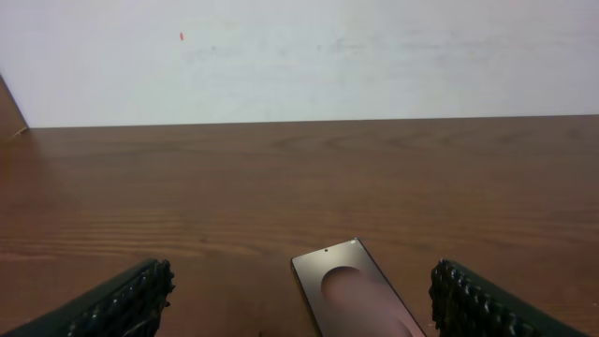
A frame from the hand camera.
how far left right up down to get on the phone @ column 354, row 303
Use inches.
right 1.8 in, down 5.7 in
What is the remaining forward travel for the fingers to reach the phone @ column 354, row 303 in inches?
roughly 4.3 in
